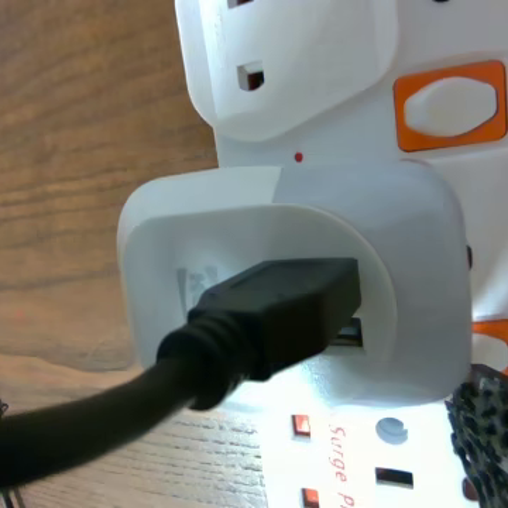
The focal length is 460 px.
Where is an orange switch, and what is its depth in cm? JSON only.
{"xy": [469, 83], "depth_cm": 8.9}
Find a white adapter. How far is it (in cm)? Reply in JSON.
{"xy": [215, 220], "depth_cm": 8.0}
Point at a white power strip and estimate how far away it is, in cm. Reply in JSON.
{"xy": [353, 464], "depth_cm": 11.3}
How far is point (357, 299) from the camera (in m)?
0.068
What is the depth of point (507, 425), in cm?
7.8
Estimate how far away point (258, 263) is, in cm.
7.5
